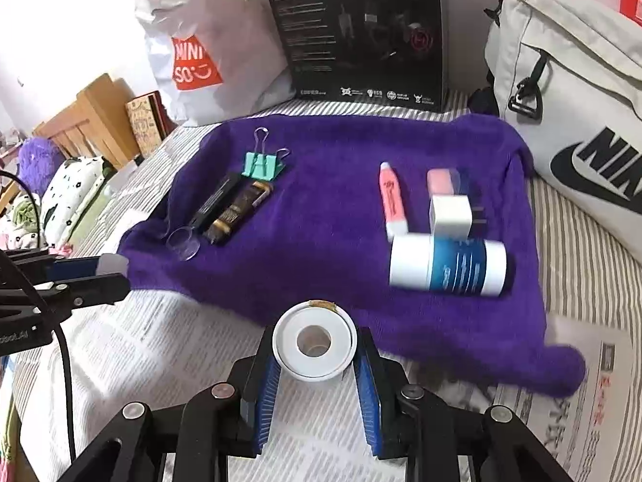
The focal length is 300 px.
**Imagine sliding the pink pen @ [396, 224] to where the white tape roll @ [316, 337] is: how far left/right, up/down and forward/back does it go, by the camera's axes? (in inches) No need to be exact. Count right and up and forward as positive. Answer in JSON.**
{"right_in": -2, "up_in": -2, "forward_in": -4}

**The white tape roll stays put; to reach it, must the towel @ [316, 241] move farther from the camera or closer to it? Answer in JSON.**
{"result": "closer"}

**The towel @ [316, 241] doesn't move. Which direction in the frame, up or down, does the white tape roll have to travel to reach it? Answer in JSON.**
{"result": "up"}

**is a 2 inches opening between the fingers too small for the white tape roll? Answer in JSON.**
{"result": false}

